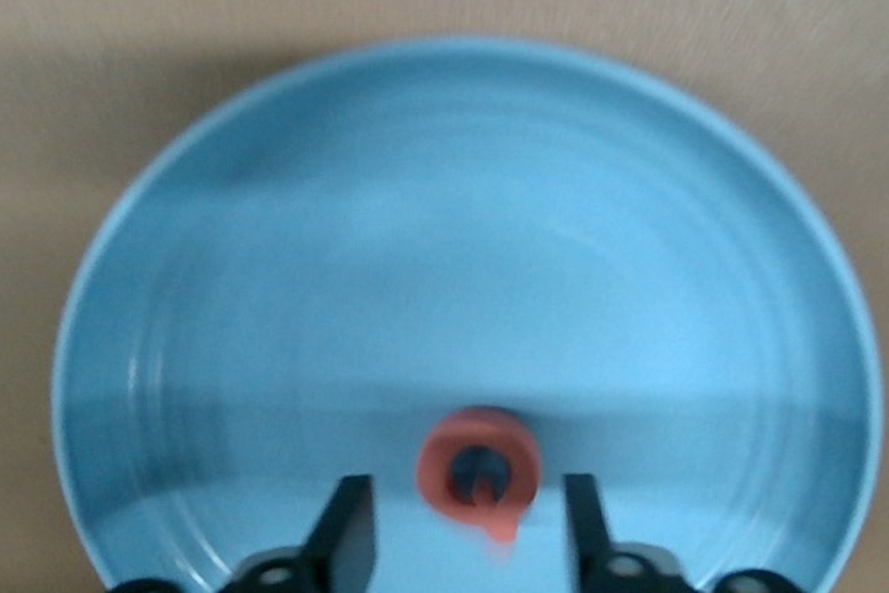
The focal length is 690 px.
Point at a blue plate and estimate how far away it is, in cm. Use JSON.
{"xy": [261, 270], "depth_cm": 17.0}
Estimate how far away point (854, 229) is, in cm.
17.6
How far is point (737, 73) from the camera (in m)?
0.166
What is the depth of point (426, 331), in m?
0.177
